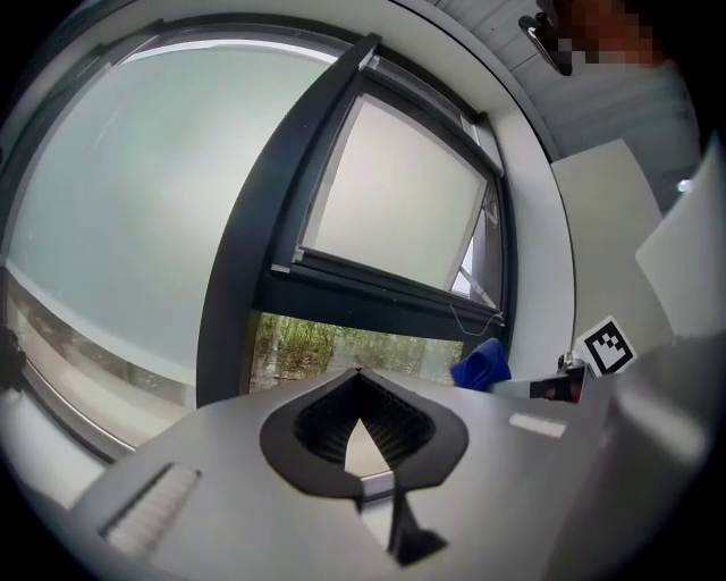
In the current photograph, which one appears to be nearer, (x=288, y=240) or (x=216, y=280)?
(x=216, y=280)

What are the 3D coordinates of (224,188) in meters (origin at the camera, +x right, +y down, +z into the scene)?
(-0.315, -0.230, 0.301)

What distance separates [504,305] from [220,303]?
0.90 metres

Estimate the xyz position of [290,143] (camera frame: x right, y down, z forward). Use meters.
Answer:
(-0.134, -0.280, 0.260)

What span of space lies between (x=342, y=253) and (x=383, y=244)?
0.559 ft

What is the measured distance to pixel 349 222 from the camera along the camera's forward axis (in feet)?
1.96

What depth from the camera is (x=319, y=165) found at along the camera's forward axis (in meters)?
0.31

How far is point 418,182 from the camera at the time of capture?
645 millimetres

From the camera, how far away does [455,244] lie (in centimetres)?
78.9

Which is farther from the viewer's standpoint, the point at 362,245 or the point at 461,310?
the point at 362,245

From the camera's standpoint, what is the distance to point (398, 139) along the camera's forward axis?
57.6 centimetres

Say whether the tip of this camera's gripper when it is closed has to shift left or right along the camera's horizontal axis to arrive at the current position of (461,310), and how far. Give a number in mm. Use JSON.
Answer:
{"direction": "right", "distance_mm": 291}

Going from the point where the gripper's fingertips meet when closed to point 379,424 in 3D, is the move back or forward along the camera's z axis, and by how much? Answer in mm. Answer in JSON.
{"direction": "back", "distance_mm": 23}

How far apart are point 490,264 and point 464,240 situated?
20.1cm

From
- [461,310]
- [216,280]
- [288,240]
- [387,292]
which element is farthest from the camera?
[461,310]

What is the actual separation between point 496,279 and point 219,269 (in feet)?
3.03

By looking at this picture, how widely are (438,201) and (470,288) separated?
1.495 ft

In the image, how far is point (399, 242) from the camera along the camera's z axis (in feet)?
2.21

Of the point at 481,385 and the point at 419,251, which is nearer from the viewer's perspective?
the point at 481,385

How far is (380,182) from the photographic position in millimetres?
597

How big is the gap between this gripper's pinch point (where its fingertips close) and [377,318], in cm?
26.4

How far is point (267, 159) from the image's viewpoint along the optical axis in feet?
0.80

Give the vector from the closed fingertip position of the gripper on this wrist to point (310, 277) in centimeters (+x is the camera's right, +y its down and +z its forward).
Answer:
(-9.8, -7.3, 19.2)

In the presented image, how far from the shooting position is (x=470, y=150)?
0.62m

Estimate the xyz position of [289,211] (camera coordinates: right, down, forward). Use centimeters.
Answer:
(-12.9, -14.1, 28.6)

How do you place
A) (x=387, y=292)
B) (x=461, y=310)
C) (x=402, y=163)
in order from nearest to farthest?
(x=387, y=292) < (x=461, y=310) < (x=402, y=163)

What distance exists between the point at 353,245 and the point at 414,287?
1.007 feet
